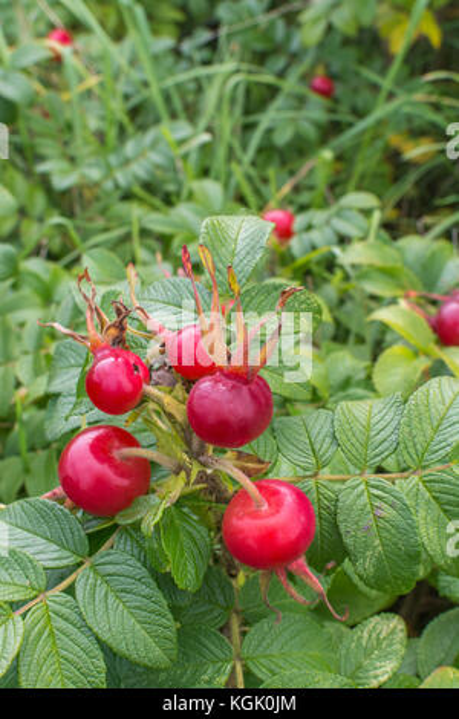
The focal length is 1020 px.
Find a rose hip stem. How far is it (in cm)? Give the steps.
Pixel: (237, 478)
Edges: (207, 456), (265, 502)
Size in pixels = √((265 − 207)² + (502 − 456)²) = 74 px
Real size ≈ 1.9 cm
Distance = focal length × real size / size in pixels = 1020 × 1.9 / 74 = 26.2 cm
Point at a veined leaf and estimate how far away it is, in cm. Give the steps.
Pixel: (127, 609)
Edges: (92, 562), (167, 666)
Size in pixels = √((167 − 92)² + (666 − 562)²) = 128 px
Real size ≈ 3.3 cm
Distance = focal length × real size / size in pixels = 1020 × 3.3 / 128 = 26.3 cm
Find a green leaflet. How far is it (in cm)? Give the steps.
Pixel: (187, 666)
Edges: (115, 681), (231, 650)
Size in pixels = √((231 − 115)² + (681 − 650)²) = 120 px
Real size ≈ 3.5 cm
Distance = focal length × real size / size in pixels = 1020 × 3.5 / 120 = 29.8 cm
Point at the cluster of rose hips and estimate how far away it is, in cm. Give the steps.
Pixel: (211, 418)
Edges: (83, 274), (337, 617)
Size in pixels = √((337 − 83)² + (617 − 274)²) = 427 px
Real size ≈ 10.7 cm
Distance = focal length × real size / size in pixels = 1020 × 10.7 / 427 = 25.6 cm
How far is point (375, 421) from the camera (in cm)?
28.7
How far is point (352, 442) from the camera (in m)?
0.28
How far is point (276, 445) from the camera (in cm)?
29.7
